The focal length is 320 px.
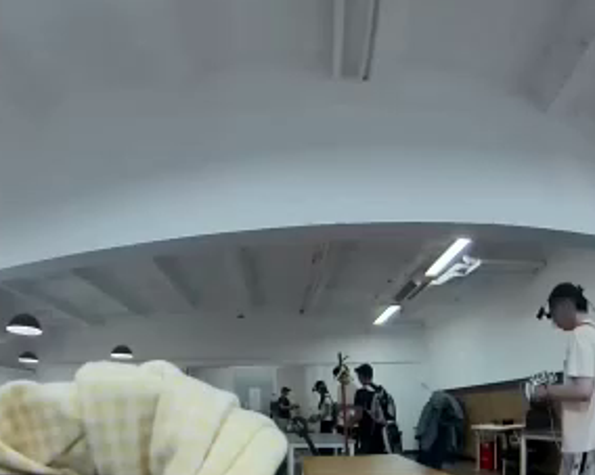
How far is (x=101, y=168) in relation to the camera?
1961 mm

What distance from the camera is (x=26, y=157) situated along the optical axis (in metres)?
2.05

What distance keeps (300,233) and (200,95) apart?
128.4 centimetres

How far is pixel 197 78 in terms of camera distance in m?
2.32

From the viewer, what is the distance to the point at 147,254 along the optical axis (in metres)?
1.77

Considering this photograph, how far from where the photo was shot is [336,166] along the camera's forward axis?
6.430 ft

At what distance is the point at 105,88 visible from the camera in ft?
7.09

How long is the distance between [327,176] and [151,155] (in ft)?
3.63

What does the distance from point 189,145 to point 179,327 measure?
15.630ft

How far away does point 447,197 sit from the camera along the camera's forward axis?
189.4 centimetres

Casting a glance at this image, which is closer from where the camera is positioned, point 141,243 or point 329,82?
point 141,243

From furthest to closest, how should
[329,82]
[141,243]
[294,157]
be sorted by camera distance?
1. [329,82]
2. [294,157]
3. [141,243]

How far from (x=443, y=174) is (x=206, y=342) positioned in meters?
5.14

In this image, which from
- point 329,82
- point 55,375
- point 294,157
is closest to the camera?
point 294,157

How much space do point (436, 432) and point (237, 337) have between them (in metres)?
4.70

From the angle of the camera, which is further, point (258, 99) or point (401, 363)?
point (401, 363)

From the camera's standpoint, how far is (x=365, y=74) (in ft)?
7.55

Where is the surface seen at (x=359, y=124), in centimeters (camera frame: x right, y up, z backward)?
(39.6, 70.7, -213.6)

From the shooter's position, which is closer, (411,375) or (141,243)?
(141,243)

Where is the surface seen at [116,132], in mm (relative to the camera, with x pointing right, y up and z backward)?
(-1221, 834, -2109)

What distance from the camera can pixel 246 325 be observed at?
6.01 metres

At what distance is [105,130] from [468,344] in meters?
5.53

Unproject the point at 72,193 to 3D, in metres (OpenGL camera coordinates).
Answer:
(-1.466, 0.400, -1.864)
